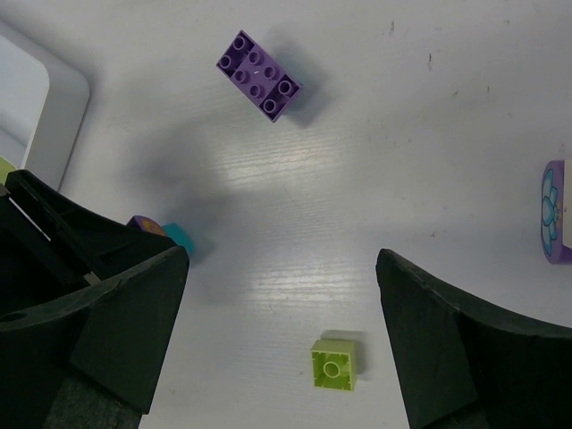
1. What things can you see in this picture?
Toy bricks, a white container, a flower-patterned object, a black gripper
2. Determine the distance from the spot at pixel x=193, y=379 to the lime brick at x=332, y=365. Tell me briefly.
Around 152 millimeters.
3. Compute the depth of the spot at pixel x=397, y=277 in camera coordinates. Tell me briefly.
The camera is 119 millimeters from the spot at pixel x=397, y=277.
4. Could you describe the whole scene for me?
A black gripper reaches in over a pale, plain surface with a few colourful toy bricks scattered on it. A purple brick lies near the top and a lime green one near the bottom, while part of a white container shows at the upper left. At the right edge there is a purple and white object with a blue flower-like design.
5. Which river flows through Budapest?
The Danube
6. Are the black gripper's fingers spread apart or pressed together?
The gripper's fingers are spread apart.
7. Could you check if the lime brick at x=332, y=365 is closer to the camera than 200 millimeters? Return a boolean.
false
